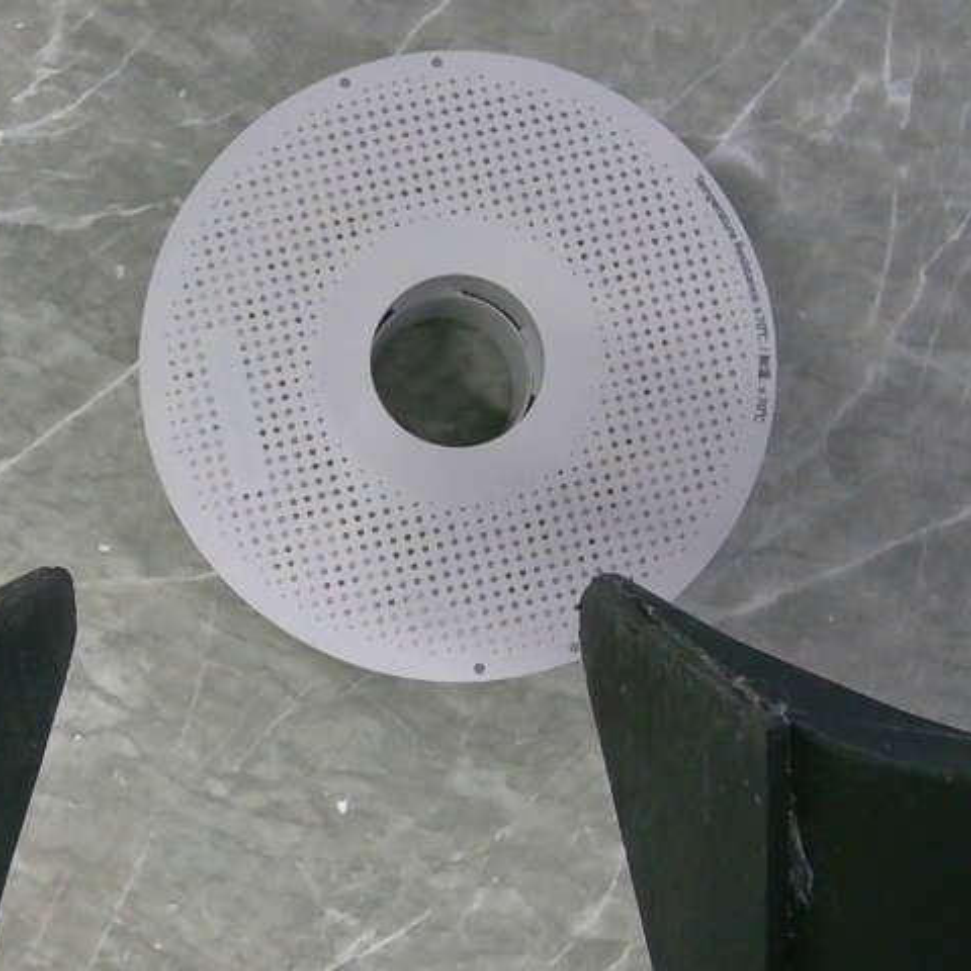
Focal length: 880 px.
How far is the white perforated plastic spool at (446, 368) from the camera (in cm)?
27.7
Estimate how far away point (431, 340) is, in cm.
34.1
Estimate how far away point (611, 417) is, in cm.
27.4
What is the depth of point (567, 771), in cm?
33.4
